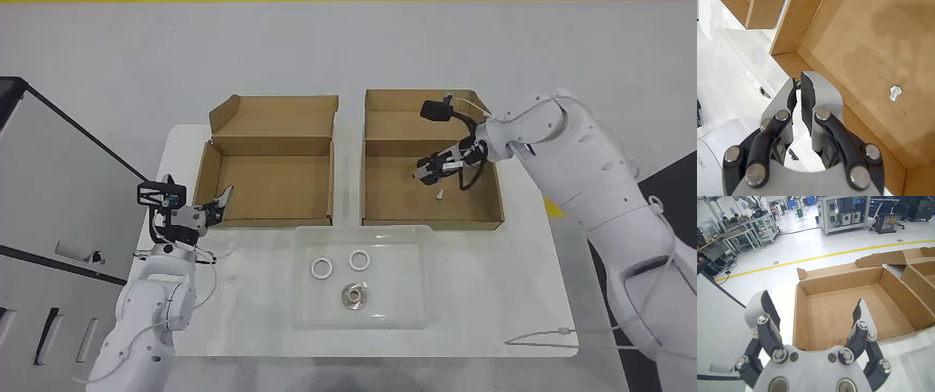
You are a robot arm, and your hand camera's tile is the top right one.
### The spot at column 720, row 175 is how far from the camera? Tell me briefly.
42.9 cm from the camera.

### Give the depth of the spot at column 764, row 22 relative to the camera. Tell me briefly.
26.6 cm, roughly.

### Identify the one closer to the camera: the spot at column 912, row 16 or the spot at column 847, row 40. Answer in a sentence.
The spot at column 912, row 16 sits closer.

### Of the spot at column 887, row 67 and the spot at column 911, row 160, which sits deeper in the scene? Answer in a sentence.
The spot at column 911, row 160 is further.

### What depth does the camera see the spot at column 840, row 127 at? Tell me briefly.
Roughly 8.2 cm.

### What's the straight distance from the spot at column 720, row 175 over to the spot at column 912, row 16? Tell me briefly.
~60.4 cm

